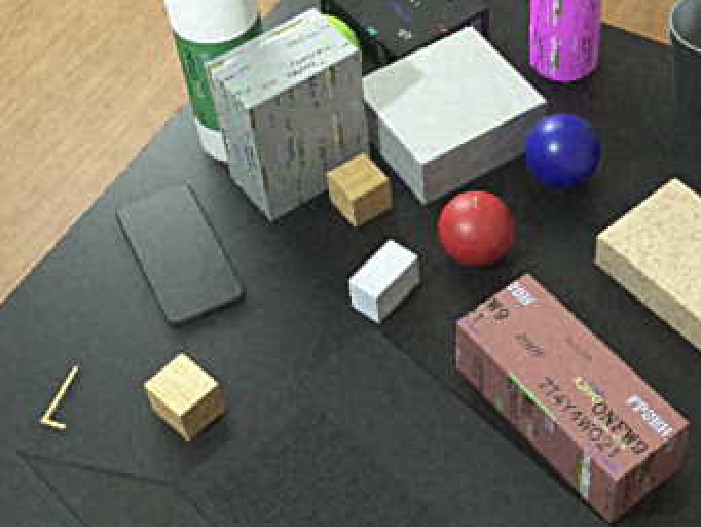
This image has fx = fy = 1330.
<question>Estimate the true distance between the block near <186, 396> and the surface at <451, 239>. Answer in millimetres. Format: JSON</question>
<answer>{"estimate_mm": 253}</answer>
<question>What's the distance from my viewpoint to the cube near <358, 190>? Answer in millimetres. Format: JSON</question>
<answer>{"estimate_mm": 1160}</answer>
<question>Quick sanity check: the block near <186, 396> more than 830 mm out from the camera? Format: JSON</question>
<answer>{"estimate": true}</answer>
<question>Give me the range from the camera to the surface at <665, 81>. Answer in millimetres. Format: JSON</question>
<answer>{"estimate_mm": 1264}</answer>
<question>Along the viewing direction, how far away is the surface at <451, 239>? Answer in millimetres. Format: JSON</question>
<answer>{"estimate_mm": 1116}</answer>
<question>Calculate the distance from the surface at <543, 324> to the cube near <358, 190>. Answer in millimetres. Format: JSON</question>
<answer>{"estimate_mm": 226}</answer>
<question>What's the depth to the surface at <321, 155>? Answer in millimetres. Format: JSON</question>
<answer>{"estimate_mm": 1179}</answer>
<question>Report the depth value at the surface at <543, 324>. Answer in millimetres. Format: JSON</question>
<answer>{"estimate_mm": 1025}</answer>
